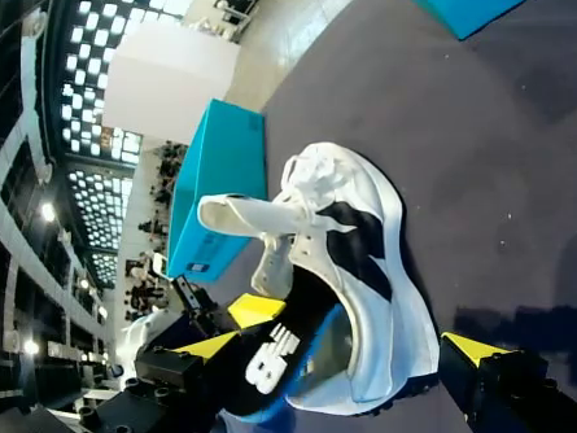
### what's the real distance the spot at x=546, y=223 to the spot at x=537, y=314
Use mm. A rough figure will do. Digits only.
66

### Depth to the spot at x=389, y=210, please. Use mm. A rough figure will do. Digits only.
240

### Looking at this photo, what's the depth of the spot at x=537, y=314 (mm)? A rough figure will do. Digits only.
119

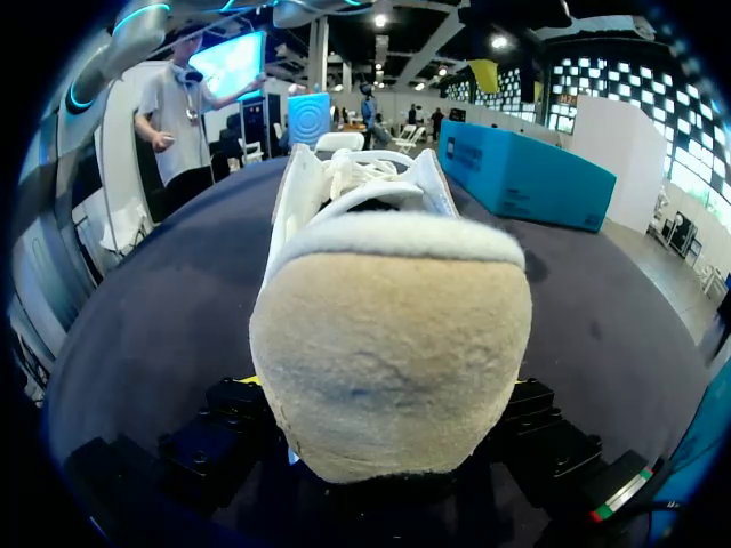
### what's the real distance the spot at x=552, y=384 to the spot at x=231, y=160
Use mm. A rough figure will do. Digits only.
4083

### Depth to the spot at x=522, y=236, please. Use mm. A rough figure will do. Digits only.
293

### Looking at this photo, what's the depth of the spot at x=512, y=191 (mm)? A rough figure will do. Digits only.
313

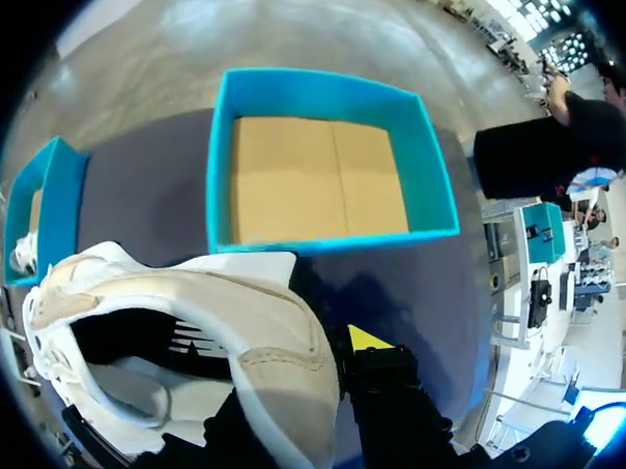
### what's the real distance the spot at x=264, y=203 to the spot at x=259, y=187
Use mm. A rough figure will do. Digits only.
31

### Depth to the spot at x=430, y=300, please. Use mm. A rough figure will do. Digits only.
431

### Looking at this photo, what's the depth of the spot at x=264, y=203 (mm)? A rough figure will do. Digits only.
378

